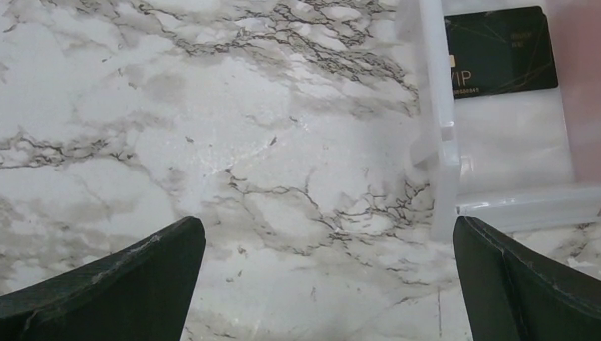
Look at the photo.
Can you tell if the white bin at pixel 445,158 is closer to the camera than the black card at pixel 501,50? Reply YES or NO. YES
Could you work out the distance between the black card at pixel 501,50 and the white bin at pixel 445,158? They're about 128 mm apart.
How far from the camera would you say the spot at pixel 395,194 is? Roughly 282 mm.
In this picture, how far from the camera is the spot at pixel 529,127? Approximately 277 mm.
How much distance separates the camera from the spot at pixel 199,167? It's roughly 295 mm from the lens.
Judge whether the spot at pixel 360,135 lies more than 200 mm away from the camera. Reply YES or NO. YES
